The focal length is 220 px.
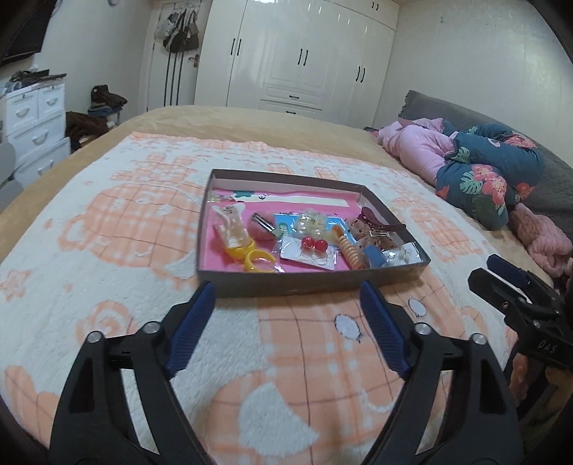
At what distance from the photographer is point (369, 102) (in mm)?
2513

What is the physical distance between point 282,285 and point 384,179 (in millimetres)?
576

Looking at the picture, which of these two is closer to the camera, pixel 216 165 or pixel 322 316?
pixel 322 316

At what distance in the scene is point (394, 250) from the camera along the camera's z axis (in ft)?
0.944

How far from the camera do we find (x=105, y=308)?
0.146 m

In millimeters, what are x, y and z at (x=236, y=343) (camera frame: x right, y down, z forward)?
(-42, 97, 164)

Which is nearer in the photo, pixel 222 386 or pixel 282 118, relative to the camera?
pixel 222 386

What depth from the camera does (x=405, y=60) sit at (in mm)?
1868

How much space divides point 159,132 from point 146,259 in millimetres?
624

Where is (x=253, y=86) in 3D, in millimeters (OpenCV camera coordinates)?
(-393, -1675, 2197)

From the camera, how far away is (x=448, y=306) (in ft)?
0.784

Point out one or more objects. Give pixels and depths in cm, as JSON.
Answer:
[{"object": "jewelry tray", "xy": [308, 282], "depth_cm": 21.4}]

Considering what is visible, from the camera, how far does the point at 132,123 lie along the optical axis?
0.730 m

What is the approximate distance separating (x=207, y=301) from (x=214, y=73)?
275.7 centimetres

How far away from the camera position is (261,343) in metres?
0.170

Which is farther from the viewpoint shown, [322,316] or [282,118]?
[282,118]

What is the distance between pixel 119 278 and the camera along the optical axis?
0.180 metres

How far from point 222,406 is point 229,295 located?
109 millimetres
